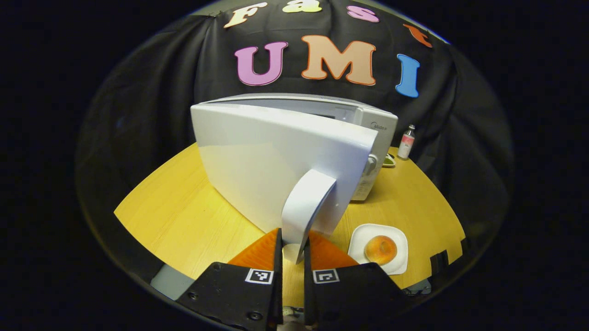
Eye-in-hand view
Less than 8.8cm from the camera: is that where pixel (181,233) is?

No.

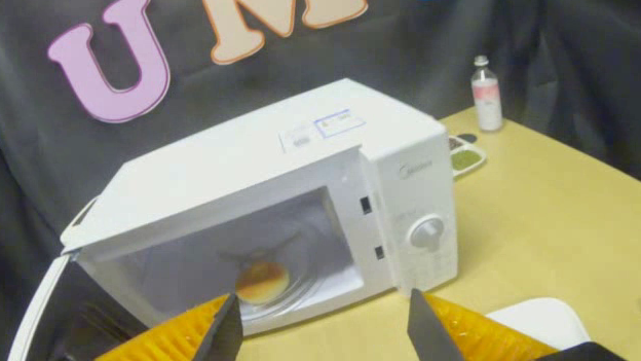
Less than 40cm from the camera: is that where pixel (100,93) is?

No.

